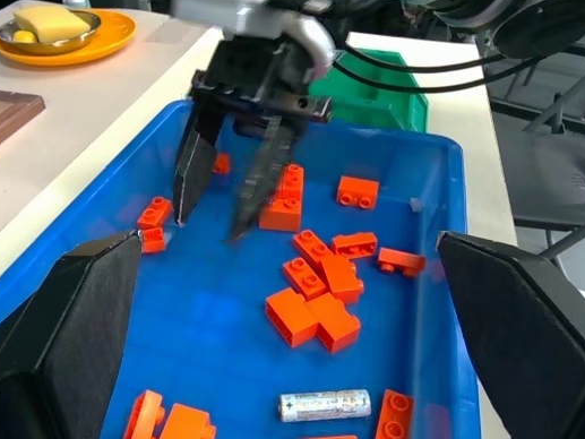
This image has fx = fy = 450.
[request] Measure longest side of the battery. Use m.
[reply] Somewhere around 0.047 m.
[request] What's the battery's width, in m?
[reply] The battery: about 0.014 m.
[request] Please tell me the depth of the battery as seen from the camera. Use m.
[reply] Roughly 0.226 m.
